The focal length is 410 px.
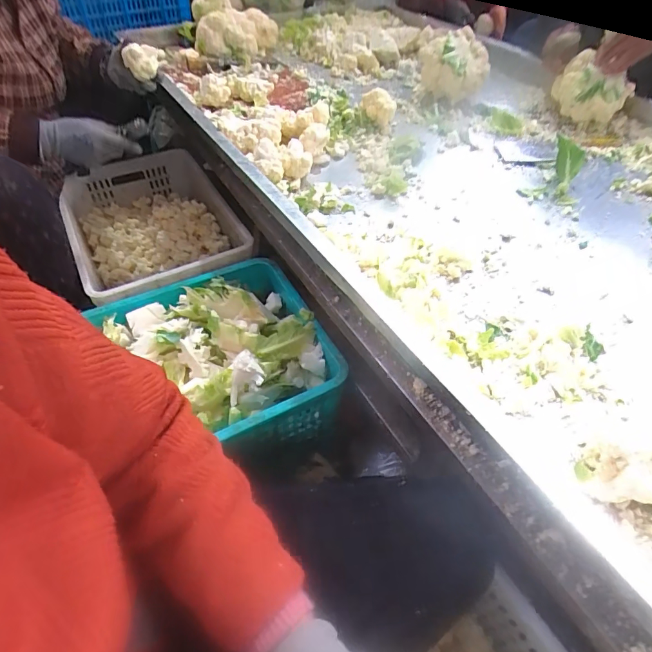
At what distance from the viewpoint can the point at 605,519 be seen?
429 millimetres

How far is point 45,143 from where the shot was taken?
30.84 inches

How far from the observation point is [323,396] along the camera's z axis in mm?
656

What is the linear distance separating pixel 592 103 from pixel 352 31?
777mm

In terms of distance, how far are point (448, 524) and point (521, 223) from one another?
593mm

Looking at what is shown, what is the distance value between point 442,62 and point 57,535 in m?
1.309

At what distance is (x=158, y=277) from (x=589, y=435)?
76.9 centimetres

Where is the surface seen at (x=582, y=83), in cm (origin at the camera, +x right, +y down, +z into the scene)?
(62.6, -59.2, 100.4)

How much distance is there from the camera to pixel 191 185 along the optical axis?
1161 mm

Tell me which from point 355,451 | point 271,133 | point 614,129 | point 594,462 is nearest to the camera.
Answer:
point 594,462

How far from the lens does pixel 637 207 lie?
2.724 ft

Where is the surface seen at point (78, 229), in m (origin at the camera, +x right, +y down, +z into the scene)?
(-0.664, -0.260, 1.104)

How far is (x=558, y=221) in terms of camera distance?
0.796 m

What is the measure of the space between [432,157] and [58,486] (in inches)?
37.80

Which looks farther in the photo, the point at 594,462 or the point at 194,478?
the point at 594,462

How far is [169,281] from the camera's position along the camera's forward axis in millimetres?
829

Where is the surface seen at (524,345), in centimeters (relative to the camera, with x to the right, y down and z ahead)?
(27.8, 2.7, 57.5)

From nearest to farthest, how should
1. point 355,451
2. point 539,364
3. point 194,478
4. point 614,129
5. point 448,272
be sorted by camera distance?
point 194,478, point 539,364, point 448,272, point 355,451, point 614,129

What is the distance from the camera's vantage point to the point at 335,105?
105.8 centimetres

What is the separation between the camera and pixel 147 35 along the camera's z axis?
1470mm

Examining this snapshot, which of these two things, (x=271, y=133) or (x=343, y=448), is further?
(x=271, y=133)

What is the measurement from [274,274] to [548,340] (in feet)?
1.634
